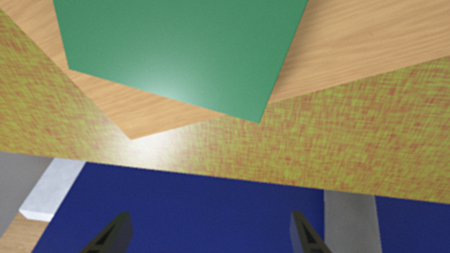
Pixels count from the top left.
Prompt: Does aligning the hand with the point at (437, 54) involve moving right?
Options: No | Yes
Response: Yes

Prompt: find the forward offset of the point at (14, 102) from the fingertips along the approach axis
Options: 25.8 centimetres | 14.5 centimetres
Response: 25.8 centimetres

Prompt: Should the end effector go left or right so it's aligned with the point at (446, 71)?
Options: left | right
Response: right

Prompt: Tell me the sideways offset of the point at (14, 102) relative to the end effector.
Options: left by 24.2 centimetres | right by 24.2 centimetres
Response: left by 24.2 centimetres

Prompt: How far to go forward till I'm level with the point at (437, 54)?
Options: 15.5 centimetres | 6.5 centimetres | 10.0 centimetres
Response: 15.5 centimetres

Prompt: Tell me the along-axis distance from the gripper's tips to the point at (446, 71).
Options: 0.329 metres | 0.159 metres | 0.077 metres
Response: 0.159 metres

